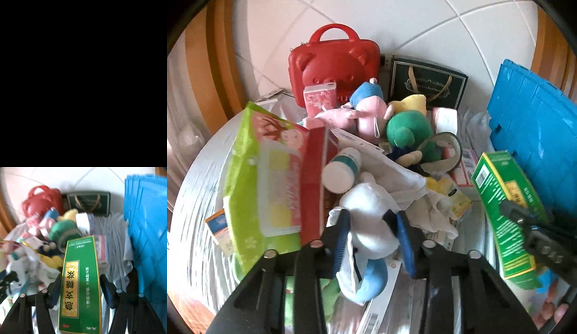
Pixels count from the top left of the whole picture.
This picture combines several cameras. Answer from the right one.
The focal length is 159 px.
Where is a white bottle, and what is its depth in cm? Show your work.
Location: (342, 171)
Edge pixels: (331, 159), (354, 181)
Span in pixels = sqrt((354 - 331)^2 + (181 - 159)^2) = 32 px
True span: about 2.9 cm
Distance from the camera = focal length * true span / span in pixels = 159 * 2.9 / 32 = 14.4 cm
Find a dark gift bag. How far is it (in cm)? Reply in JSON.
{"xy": [425, 82], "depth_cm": 44.6}
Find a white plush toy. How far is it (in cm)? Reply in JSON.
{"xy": [370, 208], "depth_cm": 11.8}
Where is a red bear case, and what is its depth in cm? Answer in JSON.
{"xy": [334, 70], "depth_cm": 37.2}
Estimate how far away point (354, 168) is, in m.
0.146
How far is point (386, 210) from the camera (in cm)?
11.9
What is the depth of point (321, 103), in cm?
37.3
